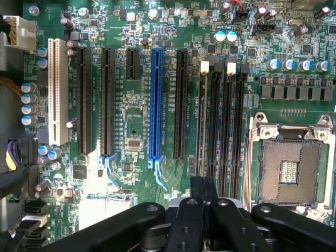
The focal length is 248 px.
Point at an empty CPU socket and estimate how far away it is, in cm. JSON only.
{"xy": [290, 169], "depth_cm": 21.3}
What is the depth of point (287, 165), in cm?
21.3
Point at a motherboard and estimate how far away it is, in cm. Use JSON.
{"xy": [139, 112], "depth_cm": 21.3}
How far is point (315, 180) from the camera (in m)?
0.214
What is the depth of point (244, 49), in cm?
20.7
